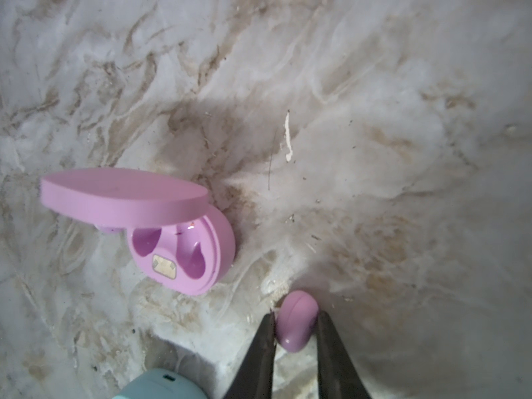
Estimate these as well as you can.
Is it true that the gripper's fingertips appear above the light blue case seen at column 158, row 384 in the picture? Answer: Yes.
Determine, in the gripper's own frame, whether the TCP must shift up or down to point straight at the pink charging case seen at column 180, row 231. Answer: Move the gripper up.
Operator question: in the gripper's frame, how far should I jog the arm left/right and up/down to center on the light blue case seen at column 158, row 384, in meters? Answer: Go 0.075 m left and 0.055 m down.
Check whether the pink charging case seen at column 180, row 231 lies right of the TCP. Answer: No.
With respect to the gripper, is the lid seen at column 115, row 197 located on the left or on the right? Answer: Left, no doubt.
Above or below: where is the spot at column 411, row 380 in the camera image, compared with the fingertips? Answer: The spot at column 411, row 380 appears below the fingertips in the camera image.
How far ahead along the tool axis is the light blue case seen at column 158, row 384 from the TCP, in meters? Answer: The light blue case seen at column 158, row 384: 0.006 m.
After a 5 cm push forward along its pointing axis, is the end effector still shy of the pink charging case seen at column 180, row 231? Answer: No.
